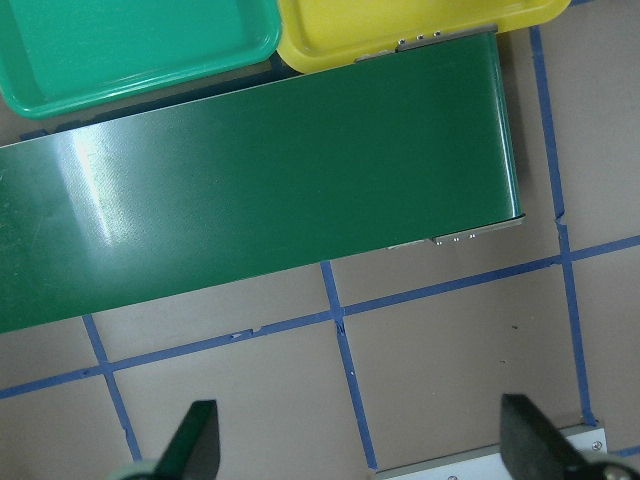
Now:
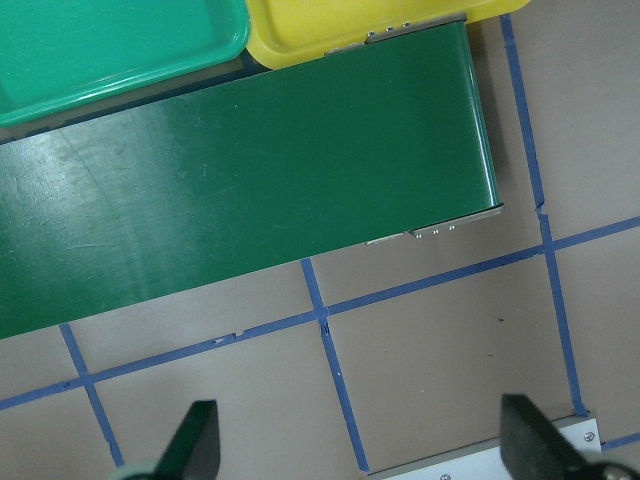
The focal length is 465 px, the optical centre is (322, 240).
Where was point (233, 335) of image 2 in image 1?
[250, 331]
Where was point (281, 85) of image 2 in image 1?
[311, 90]
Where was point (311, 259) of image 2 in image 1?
[330, 261]
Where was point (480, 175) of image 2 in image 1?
[503, 186]
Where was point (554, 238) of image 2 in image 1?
[572, 249]
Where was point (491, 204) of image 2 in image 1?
[513, 214]
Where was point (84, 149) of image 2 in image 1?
[111, 147]
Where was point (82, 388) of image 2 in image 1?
[101, 376]
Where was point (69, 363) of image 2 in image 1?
[90, 351]
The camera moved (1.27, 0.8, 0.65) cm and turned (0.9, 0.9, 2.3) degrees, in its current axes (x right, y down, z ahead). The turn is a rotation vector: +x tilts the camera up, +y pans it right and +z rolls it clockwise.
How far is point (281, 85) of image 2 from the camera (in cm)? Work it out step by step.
Same point in image 1: (311, 90)
Lens distortion: small
Without the rotation = (311, 90) rotated by (-0.9, -0.9, -2.3) degrees = (298, 99)
Disparity in x = 298 − 281 = 17 px
Pixels from centre = 298 − 322 = -24 px
Depth = (focal length × move right − pixels from centre × move ahead) / disparity = (465 × 1.27 − (-24) × 0.65) / 17 = (590.55 − (-15.6)) / 17 = 606.15 / 17 = 35.7 cm
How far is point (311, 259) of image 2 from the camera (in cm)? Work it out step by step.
Same point in image 1: (330, 261)
Lens distortion: small
Without the rotation = (330, 261) rotated by (-0.9, -0.9, -2.3) degrees = (324, 268)
Disparity in x = 324 − 311 = 13 px
Pixels from centre = 324 − 322 = 2 px
Depth = (focal length × move right − pixels from centre × move ahead) / disparity = (465 × 1.27 − 2 × 0.65) / 13 = (590.55 − 1.3) / 13 = 589.25 / 13 = 45.3 cm
